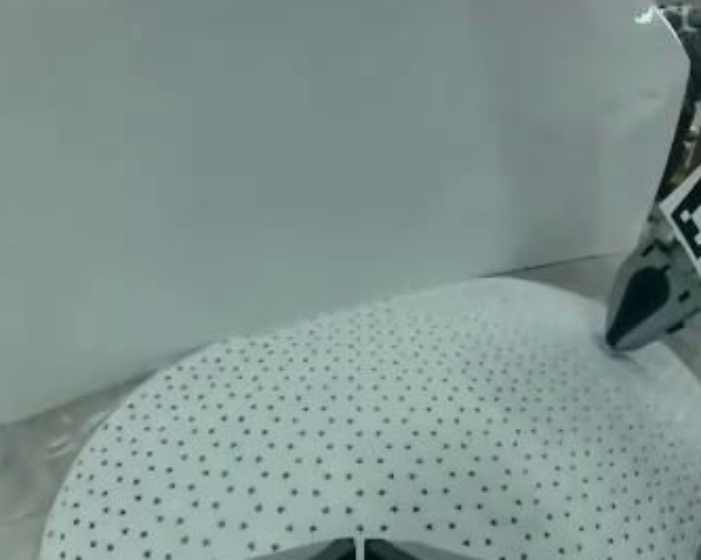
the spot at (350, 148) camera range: 29.8 cm
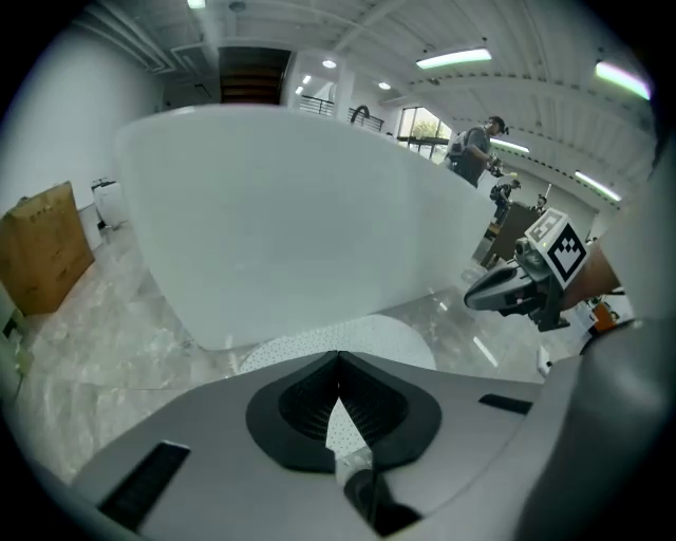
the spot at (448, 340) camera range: 60.7 cm
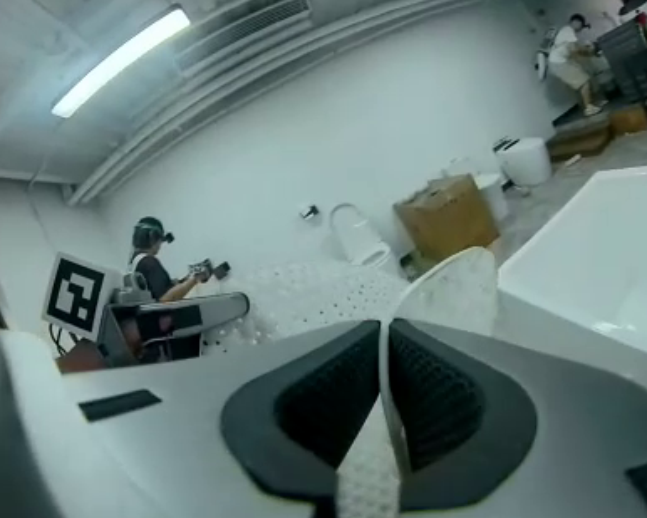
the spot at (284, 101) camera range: 246.3 cm
